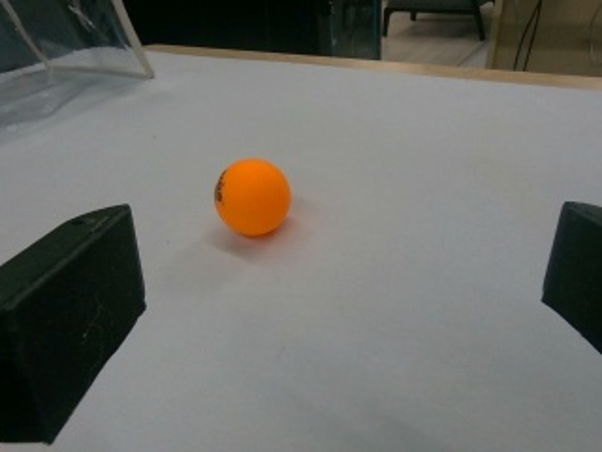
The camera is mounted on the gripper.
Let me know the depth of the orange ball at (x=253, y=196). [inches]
Roughly 8 in
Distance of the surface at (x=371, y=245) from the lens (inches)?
Roughly 8 in
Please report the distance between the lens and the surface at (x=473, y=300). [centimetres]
Roughly 17 cm
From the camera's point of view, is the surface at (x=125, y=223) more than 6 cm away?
Yes
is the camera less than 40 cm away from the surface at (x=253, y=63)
No
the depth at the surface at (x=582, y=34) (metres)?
Roughly 1.22 m
